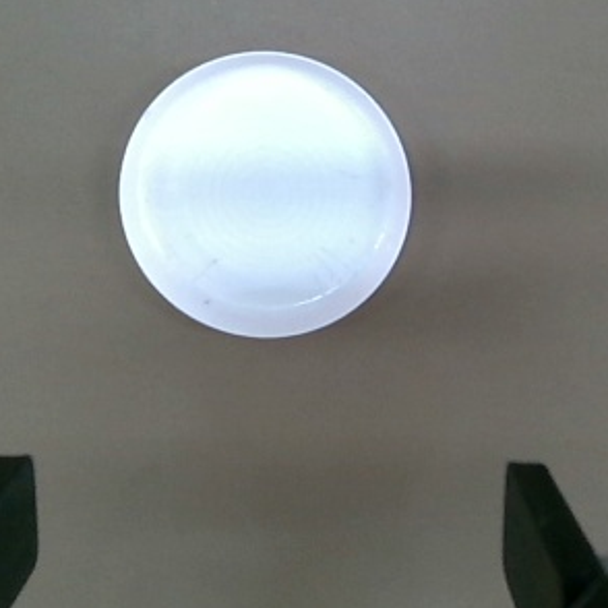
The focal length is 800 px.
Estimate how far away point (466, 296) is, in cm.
53.6
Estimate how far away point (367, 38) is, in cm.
51.0
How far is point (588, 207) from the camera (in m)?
0.53
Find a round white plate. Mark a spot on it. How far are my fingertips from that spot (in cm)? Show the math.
Where the fingertips would meet: at (277, 480), depth: about 16.4 cm
Round white plate: at (263, 185), depth: about 51.6 cm
Forward = object depth - fingertip depth = 51.6 - 16.4 = 35.2 cm
Right of the fingertips: about -3.2 cm
Down from the fingertips: about -6.3 cm
Straight-line distance = sqrt(forward^2 + right^2 + down^2) = sqrt(35.2^2 + (-3.2)^2 + (-6.3)^2) = 35.9 cm
